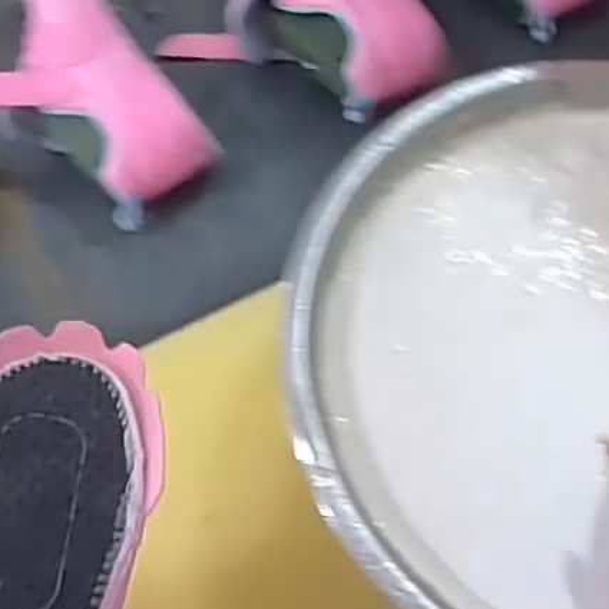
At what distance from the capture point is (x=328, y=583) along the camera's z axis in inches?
17.47

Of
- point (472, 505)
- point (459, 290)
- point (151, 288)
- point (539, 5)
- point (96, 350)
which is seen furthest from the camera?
point (539, 5)

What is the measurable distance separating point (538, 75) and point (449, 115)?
0.198 ft

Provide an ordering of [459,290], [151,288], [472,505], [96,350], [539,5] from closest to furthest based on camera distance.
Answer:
[96,350], [472,505], [459,290], [151,288], [539,5]

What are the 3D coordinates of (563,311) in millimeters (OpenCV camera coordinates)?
(136, 4, 423)

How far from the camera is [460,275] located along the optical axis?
1.430ft

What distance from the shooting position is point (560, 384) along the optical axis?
0.410 m

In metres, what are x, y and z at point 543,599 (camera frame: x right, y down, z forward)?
(0.108, 0.133, 0.366)

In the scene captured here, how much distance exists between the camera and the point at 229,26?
60.5 cm

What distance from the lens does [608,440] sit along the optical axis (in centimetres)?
39.6

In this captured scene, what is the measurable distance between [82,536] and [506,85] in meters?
0.336

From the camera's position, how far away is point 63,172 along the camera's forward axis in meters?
0.593

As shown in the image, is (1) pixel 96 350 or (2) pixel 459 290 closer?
(1) pixel 96 350

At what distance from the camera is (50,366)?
0.328 m

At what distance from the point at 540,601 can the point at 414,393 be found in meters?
0.112

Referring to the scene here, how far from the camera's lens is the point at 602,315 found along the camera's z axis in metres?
0.420

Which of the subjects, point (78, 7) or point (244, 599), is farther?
point (78, 7)

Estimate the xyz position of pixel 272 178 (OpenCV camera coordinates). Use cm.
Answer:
(-2.3, -9.1, 59.0)

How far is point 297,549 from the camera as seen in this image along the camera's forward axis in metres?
0.450

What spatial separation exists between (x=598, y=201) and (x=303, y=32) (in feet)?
0.858

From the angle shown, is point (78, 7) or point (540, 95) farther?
point (78, 7)

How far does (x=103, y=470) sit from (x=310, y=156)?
13.34 inches

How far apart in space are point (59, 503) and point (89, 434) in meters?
0.029
